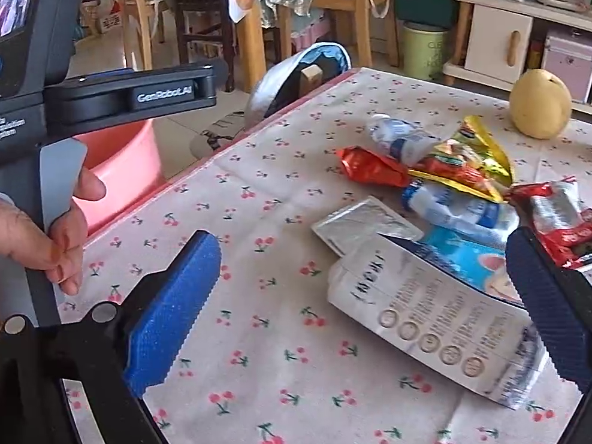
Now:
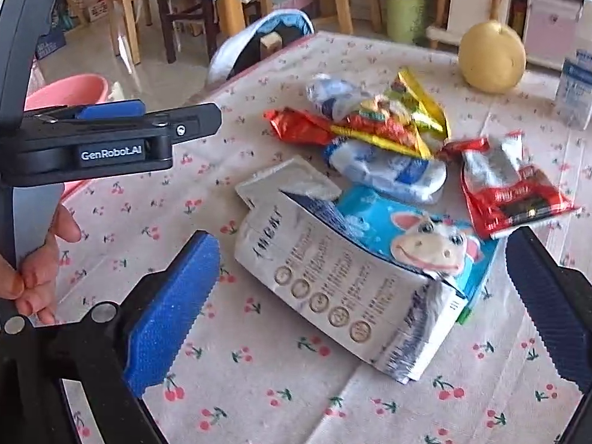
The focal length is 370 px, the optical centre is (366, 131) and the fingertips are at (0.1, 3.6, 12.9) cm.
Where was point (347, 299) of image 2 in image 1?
[458, 338]
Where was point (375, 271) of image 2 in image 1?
[488, 310]
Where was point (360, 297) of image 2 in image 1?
[471, 335]
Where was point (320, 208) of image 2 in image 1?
[428, 252]
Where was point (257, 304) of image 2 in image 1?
[354, 347]
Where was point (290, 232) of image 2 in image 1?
[394, 276]
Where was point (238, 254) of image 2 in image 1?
[333, 298]
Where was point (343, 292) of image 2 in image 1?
[453, 332]
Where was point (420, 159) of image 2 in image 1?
[493, 202]
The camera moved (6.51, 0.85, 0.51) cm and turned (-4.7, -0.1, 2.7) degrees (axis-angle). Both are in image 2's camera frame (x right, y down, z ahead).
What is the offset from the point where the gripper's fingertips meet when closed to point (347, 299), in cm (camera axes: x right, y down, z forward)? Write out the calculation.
Same point in image 1: (458, 338)
Lens distortion: too large to triangulate
Depth by eye ≈ 17.7 cm
Right of the camera ≈ -1.0 cm
Down from the camera ≈ 8.6 cm
Offset = (right, down, depth) − fingertips = (-1.0, 8.6, 17.7) − (0.1, 3.6, 12.9) = (-1.1, 5.0, 4.8) cm
Is that point where the fingertips would close? no
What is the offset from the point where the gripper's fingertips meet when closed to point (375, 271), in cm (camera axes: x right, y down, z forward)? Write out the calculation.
Same point in image 1: (488, 310)
Lens distortion: too large to triangulate
Depth by eye ≈ 17.7 cm
Right of the camera ≈ 0.5 cm
Down from the camera ≈ 7.0 cm
Offset = (right, down, depth) − fingertips = (0.5, 7.0, 17.7) − (0.1, 3.6, 12.9) = (0.4, 3.4, 4.8) cm
Is that point where the fingertips would close? no
